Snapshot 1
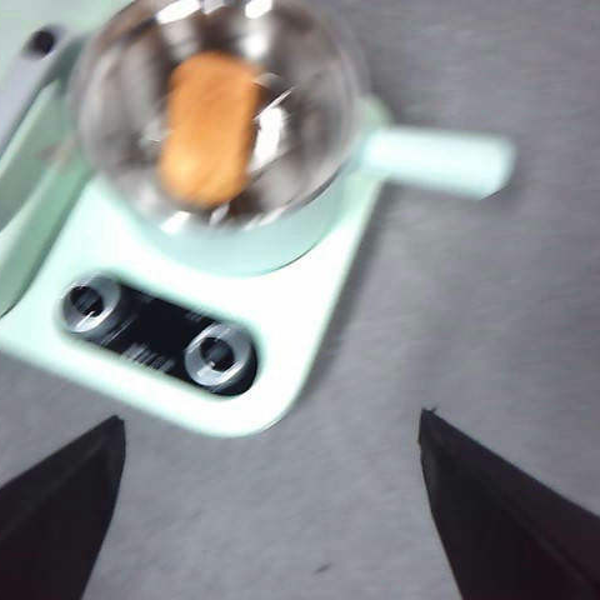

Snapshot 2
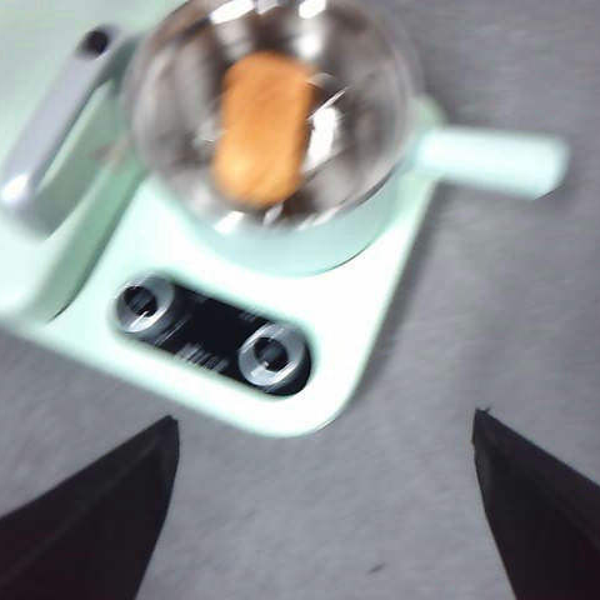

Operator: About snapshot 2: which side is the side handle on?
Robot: left
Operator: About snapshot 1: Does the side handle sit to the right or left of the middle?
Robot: left
